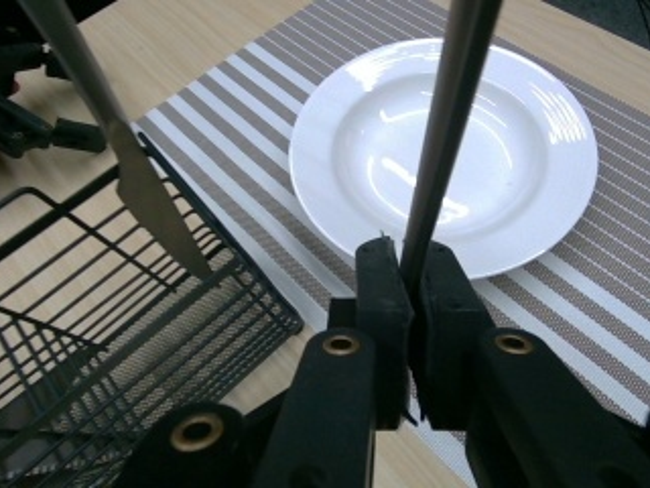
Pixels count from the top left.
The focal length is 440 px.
camera-to-surface at (579,332) distance:
0.262 meters
the knife near (124,153) camera depth:
0.202 meters
farther from camera (the surface at (602,25) vs the surface at (480,181)):
the surface at (602,25)
estimated depth of the surface at (112,210):
0.364 meters
distance between the surface at (112,210) and the knife near (124,153):
0.181 meters
the surface at (610,177) depth from viewpoint:
0.307 meters
